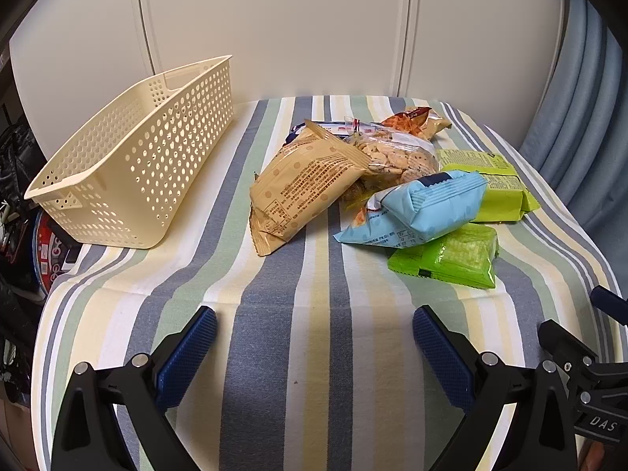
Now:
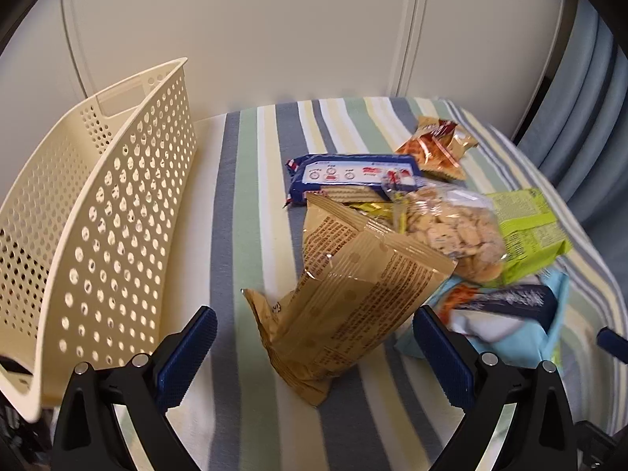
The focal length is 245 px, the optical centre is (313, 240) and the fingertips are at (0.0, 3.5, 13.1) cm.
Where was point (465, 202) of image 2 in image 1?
[404, 141]
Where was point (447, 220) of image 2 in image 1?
[382, 150]
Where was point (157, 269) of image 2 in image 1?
[184, 179]
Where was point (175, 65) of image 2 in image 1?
[224, 58]
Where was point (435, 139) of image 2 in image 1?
[406, 116]
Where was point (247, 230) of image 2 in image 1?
[255, 163]
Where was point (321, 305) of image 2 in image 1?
[281, 169]
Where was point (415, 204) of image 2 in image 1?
[363, 138]
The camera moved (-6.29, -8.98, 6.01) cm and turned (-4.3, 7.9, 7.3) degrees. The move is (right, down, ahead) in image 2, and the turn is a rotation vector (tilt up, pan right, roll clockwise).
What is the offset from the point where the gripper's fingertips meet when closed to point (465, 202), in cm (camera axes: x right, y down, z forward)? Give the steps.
Same point in image 1: (404, 141)
Lens distortion: too large to triangulate
Estimated depth ≈ 14.1 cm
Right of the camera ≈ 10.3 cm
Down from the camera ≈ -2.6 cm
Offset = (right, down, depth) − fingertips = (10.3, -2.6, 14.1) − (0.0, 3.5, 13.1) = (10.3, -6.1, 1.0) cm
Is that point where the fingertips would close? no
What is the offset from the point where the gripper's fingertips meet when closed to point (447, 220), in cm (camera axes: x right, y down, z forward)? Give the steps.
Same point in image 1: (382, 150)
Lens distortion: too large to triangulate
Estimated depth ≈ 13.7 cm
Right of the camera ≈ 8.5 cm
Down from the camera ≈ -1.2 cm
Offset = (right, down, depth) − fingertips = (8.5, -1.2, 13.7) − (0.0, 3.5, 13.1) = (8.5, -4.7, 0.6) cm
Is that point where the fingertips would close? no
